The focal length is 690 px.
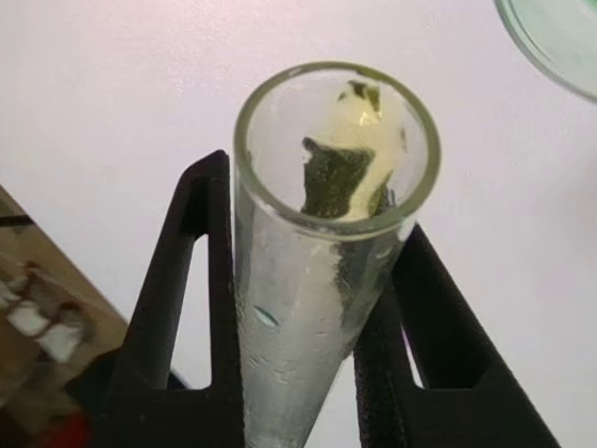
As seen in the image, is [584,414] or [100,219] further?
[100,219]

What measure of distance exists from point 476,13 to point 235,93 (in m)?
0.119

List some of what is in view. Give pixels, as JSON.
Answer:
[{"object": "beaker", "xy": [543, 53]}, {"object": "empty clear test tube", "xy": [314, 293]}]

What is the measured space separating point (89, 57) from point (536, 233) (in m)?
0.235

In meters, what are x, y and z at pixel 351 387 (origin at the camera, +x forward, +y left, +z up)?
(0.411, -0.030, -0.096)

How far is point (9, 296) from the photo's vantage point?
7.944 ft

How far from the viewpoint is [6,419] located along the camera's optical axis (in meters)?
2.837

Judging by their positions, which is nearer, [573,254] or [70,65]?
[573,254]

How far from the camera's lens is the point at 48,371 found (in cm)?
259.5

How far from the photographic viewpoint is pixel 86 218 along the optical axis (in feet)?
1.473

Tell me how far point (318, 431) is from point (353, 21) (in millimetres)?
286

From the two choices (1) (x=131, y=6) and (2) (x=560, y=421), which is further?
(2) (x=560, y=421)

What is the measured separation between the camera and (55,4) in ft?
1.123

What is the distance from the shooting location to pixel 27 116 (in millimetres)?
413

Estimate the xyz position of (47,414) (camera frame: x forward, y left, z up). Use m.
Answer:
(2.770, 1.042, -0.789)

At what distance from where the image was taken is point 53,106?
395mm

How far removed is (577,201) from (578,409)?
116mm

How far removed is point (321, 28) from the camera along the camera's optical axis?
276mm
